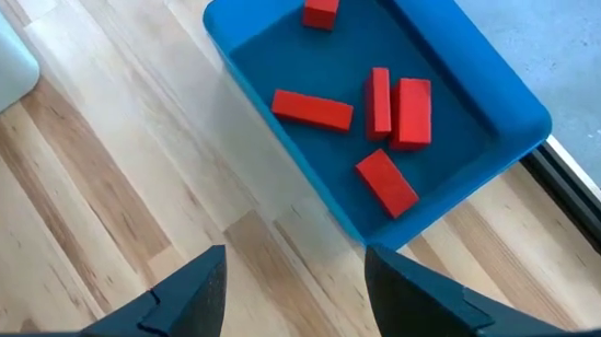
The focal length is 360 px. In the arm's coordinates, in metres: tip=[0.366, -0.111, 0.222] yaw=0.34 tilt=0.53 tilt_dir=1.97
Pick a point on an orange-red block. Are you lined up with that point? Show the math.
Orange-red block: pixel (411, 138)
Going straight down, the gripper lands at: (286, 259)
Error right in the picture: about 0.115 m
Error up in the picture: about 0.108 m
Picture right, in the arm's axes = (cos(yaw), sin(yaw)) = (cos(0.34), sin(0.34)) = (0.943, 0.333)
Picture up, in the arm's axes = (-sin(yaw), cos(yaw)) = (-0.333, 0.943)
Move = error right * picture right + error up * picture up = 0.115 * (0.943, 0.333) + 0.108 * (-0.333, 0.943) = (0.072, 0.140) m
Goal = tip + move = (0.366, -0.111) + (0.072, 0.140) = (0.438, 0.029) m
Length of the move = sqrt(0.072^2 + 0.140^2) = 0.157 m
Lined up (within 0.02 m)? 0.157 >= 0.02, so no
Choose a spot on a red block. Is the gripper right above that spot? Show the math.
Red block: pixel (380, 173)
Going straight down, the gripper lands at: (286, 259)
Error right in the picture: about 0.088 m
Error up in the picture: about 0.078 m
Picture right, in the arm's axes = (cos(yaw), sin(yaw)) = (cos(0.34), sin(0.34)) = (0.943, 0.333)
Picture up, in the arm's axes = (-sin(yaw), cos(yaw)) = (-0.333, 0.943)
Move = error right * picture right + error up * picture up = 0.088 * (0.943, 0.333) + 0.078 * (-0.333, 0.943) = (0.057, 0.103) m
Goal = tip + move = (0.366, -0.111) + (0.057, 0.103) = (0.423, -0.008) m
Length of the move = sqrt(0.057^2 + 0.103^2) = 0.118 m
Lined up (within 0.02 m)? 0.118 >= 0.02, so no
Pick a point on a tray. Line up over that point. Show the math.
Tray: pixel (416, 37)
Going straight down, the gripper lands at: (286, 259)
Error right in the picture: about 0.134 m
Error up in the picture: about 0.219 m
Picture right, in the arm's axes = (cos(yaw), sin(yaw)) = (cos(0.34), sin(0.34)) = (0.943, 0.333)
Picture up, in the arm's axes = (-sin(yaw), cos(yaw)) = (-0.333, 0.943)
Move = error right * picture right + error up * picture up = 0.134 * (0.943, 0.333) + 0.219 * (-0.333, 0.943) = (0.053, 0.251) m
Goal = tip + move = (0.366, -0.111) + (0.053, 0.251) = (0.419, 0.140) m
Length of the move = sqrt(0.053^2 + 0.251^2) = 0.257 m
Already lined up (within 0.02 m)? 0.257 >= 0.02, so no
